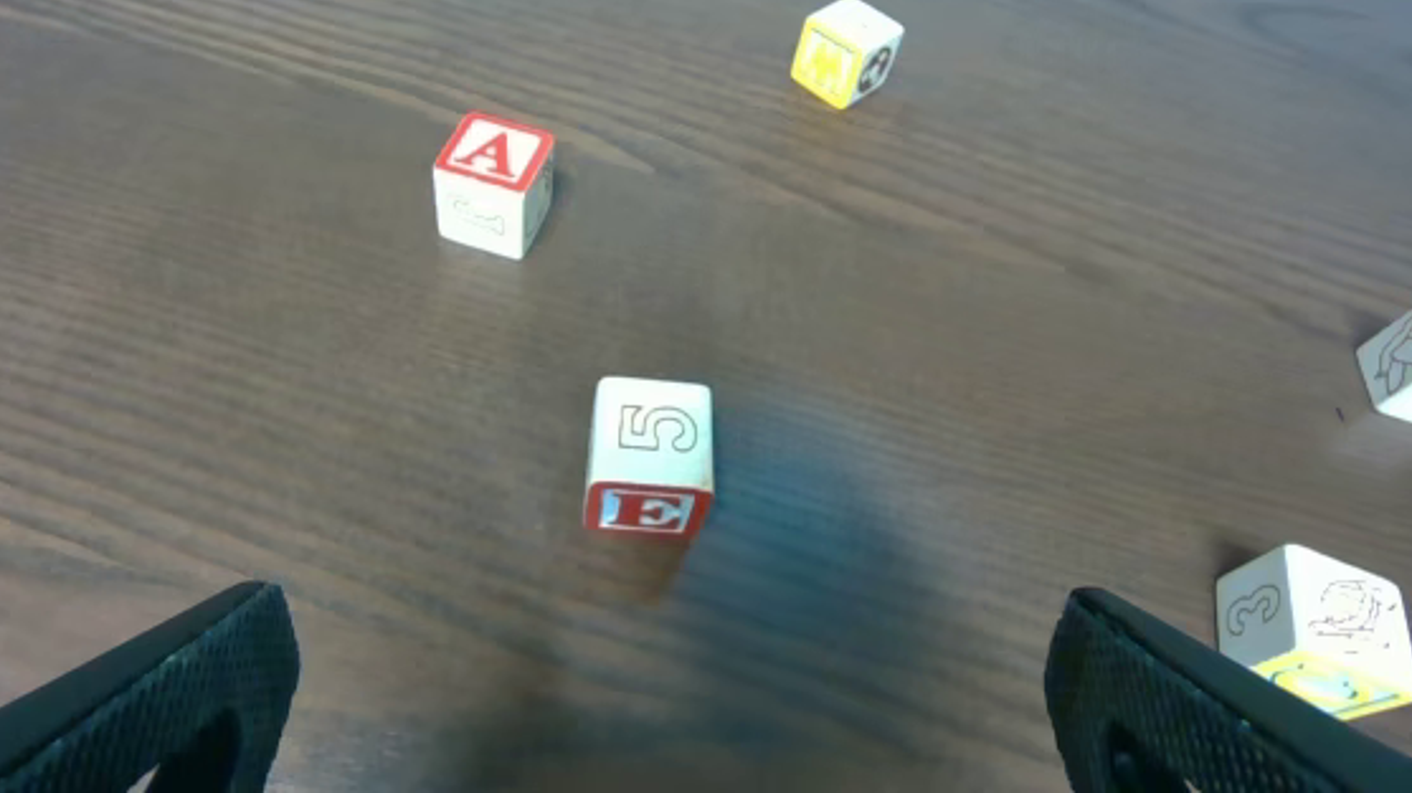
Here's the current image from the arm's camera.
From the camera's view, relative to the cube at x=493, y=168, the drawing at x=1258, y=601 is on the right.
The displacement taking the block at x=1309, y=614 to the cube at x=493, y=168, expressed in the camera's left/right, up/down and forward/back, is 0.214m to the left, 0.121m up and 0.047m forward.
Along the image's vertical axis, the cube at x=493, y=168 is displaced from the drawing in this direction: up.
